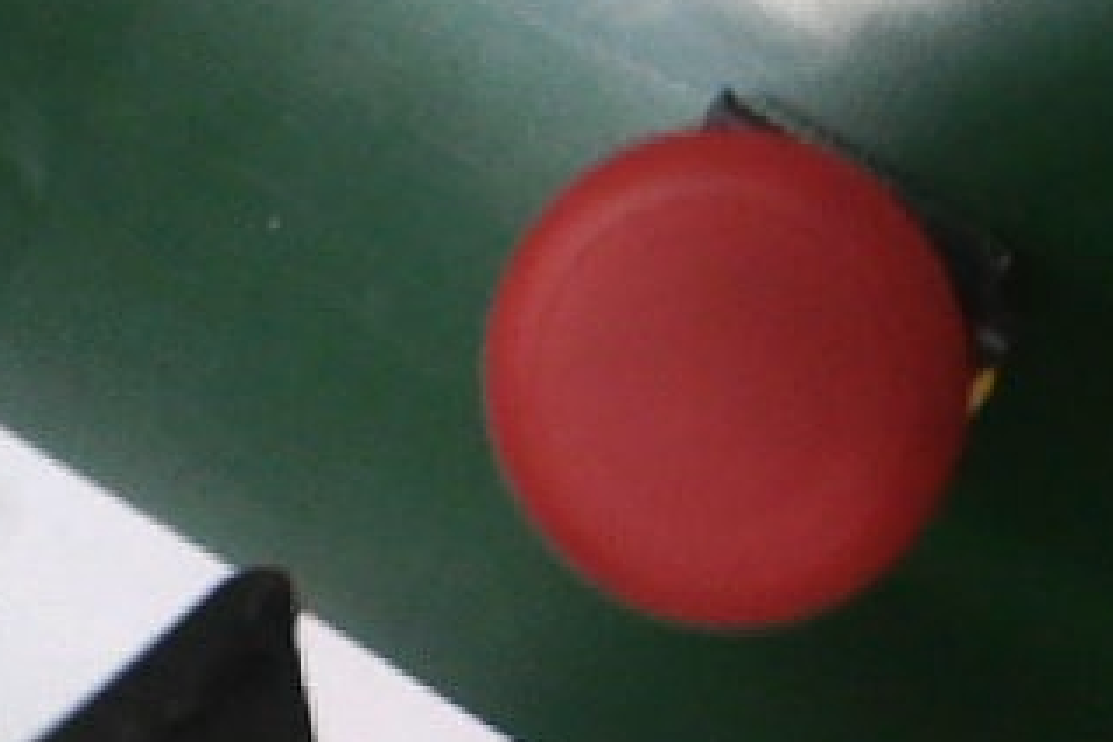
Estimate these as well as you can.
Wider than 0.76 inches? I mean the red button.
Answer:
Yes.
